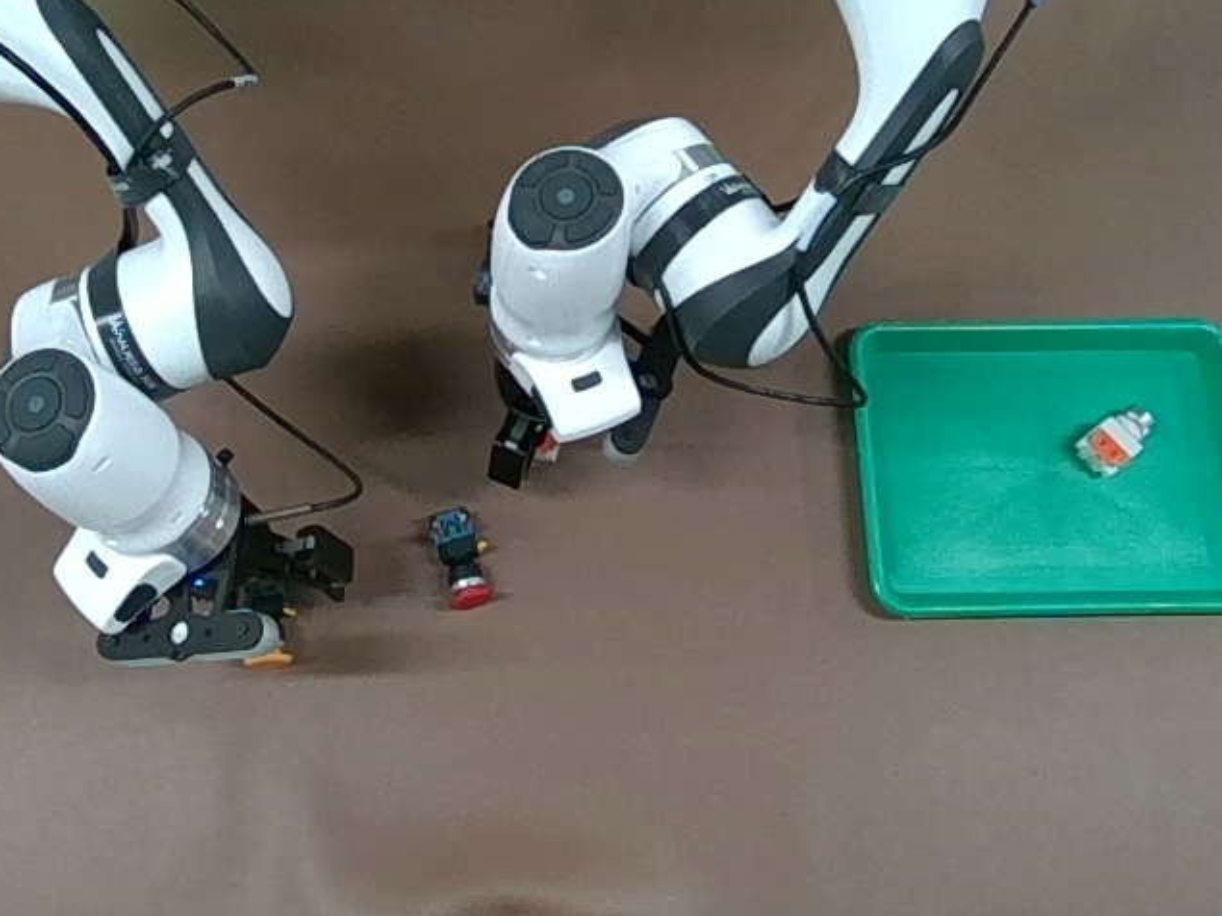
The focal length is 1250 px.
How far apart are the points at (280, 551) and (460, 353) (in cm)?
29.2
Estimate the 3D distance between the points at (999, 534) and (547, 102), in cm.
56.4
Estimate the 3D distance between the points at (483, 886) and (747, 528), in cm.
35.6
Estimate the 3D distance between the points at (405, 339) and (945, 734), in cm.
55.8
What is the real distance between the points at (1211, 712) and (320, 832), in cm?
71.8
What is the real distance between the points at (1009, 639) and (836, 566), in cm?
14.8
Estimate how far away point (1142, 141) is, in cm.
118.2
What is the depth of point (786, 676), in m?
1.021
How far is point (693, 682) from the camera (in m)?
1.021
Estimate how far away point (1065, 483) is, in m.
1.071
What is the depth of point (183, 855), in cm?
98.3
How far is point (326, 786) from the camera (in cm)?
99.8
